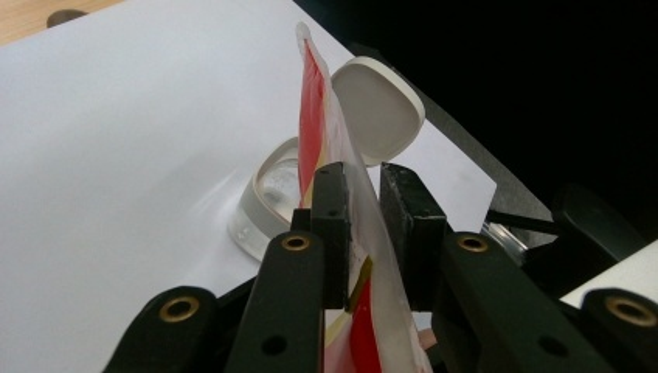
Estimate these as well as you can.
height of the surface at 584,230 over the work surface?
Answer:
8 centimeters
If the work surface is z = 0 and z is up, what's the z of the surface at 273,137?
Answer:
0 centimeters
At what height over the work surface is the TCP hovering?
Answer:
22 centimeters
